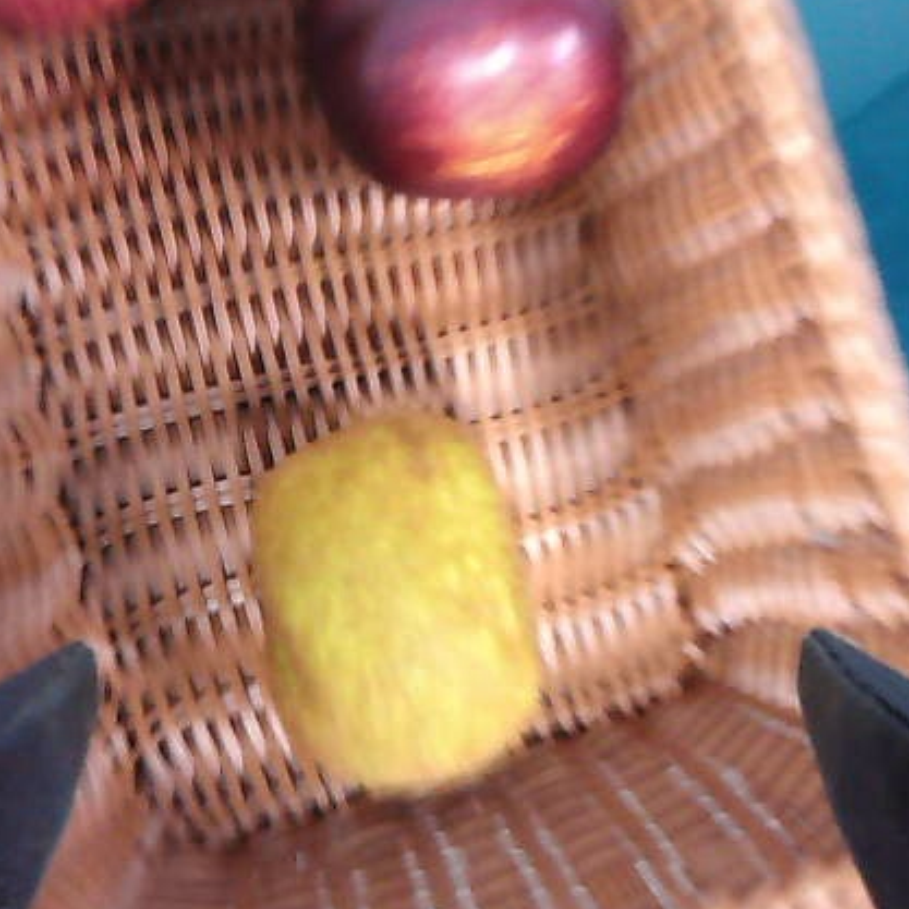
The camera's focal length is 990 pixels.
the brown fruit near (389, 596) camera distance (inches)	7
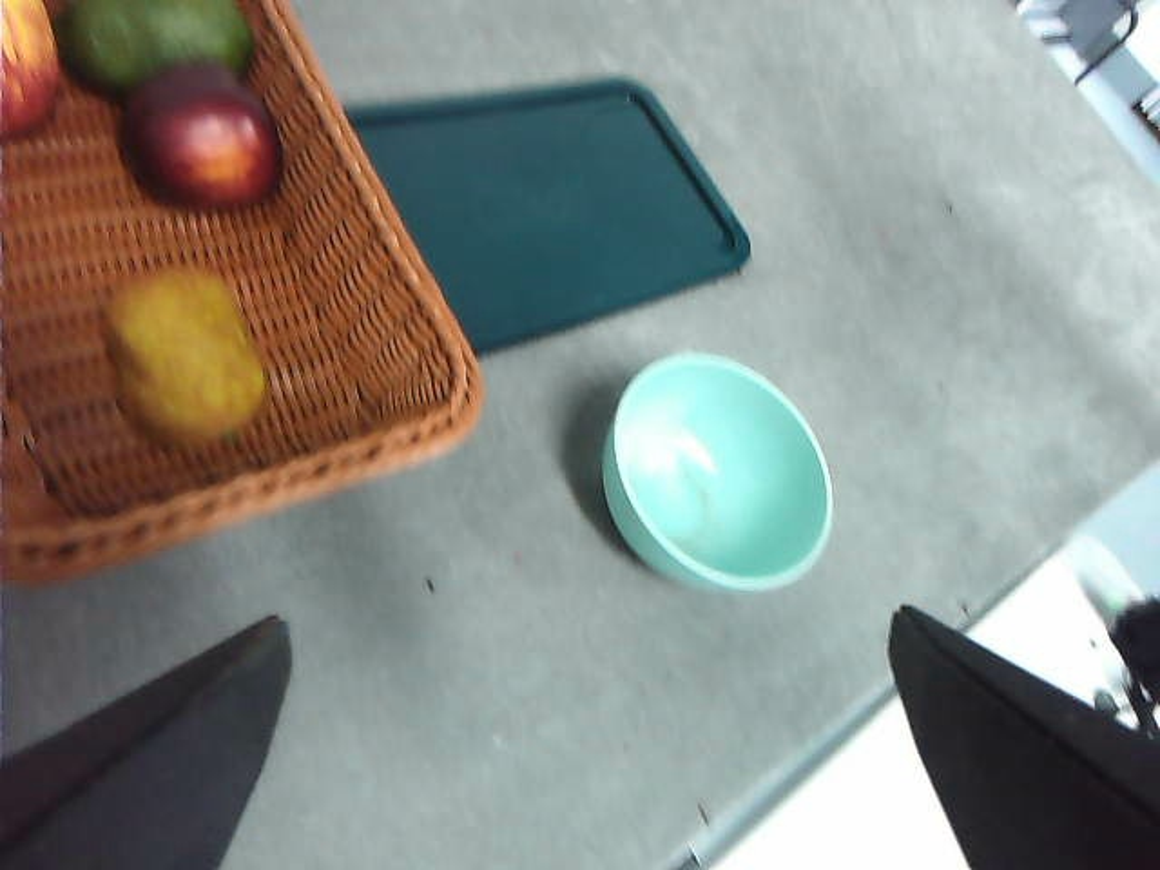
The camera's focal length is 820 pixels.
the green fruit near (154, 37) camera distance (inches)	14
